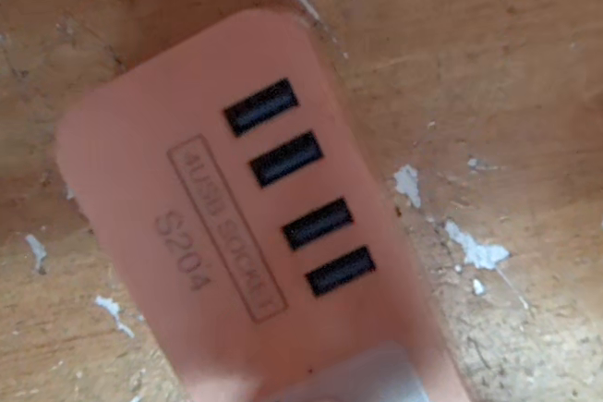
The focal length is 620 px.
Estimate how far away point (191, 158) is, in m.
0.11
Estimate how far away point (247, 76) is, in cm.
10.4
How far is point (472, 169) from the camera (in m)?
0.14
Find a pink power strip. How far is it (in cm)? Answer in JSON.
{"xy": [236, 205], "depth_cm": 10.8}
